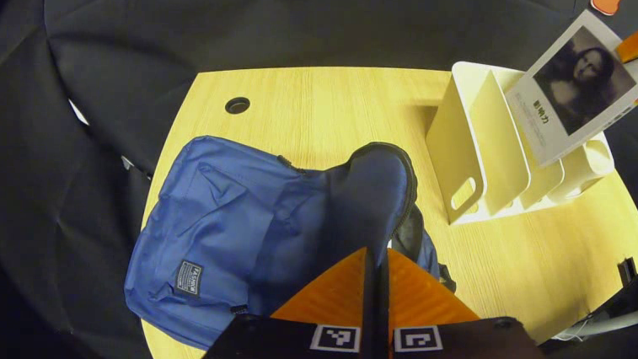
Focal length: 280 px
Let me check the distance from the spot at (x=301, y=199) to the spot at (x=302, y=194). (in inches) -> Looks like 0.4 inches.
Camera-to-spot at (x=301, y=199) range? (in inches) -> 14.7 inches, roughly.
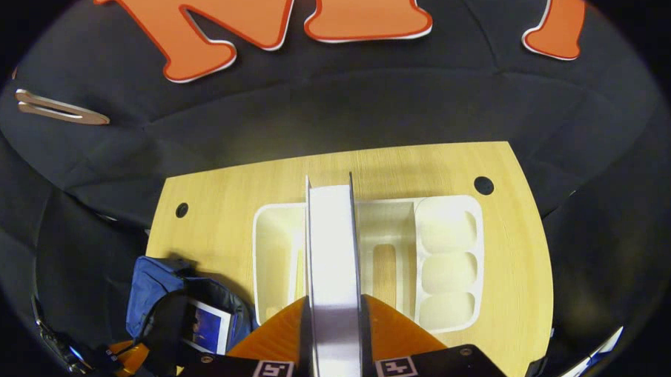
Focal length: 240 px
Let me check the distance from the spot at (x=199, y=238) to the spot at (x=153, y=174). (in inches) -> Looks like 12.4 inches.
Camera-to-spot at (x=153, y=174) range? (in inches) -> 24.3 inches, roughly.
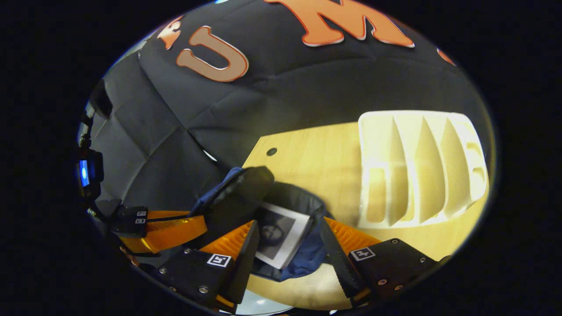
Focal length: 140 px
Let me check the distance from the spot at (x=318, y=183) to the spot at (x=315, y=70). (in inches) -> Looks like 15.6 inches.
Camera-to-spot at (x=315, y=70) range? (in inches) -> 13.2 inches, roughly.
